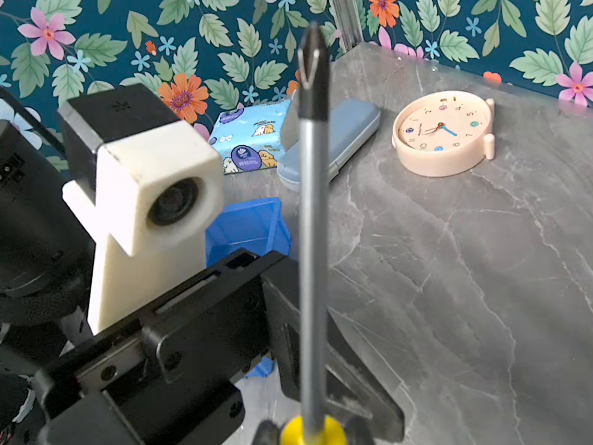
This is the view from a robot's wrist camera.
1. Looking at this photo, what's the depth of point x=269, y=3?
75.8 centimetres.
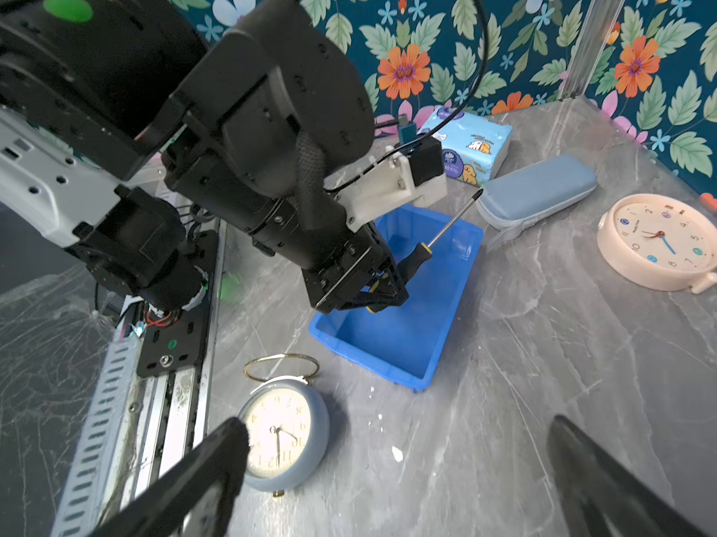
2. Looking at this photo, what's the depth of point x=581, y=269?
36.6 centimetres.
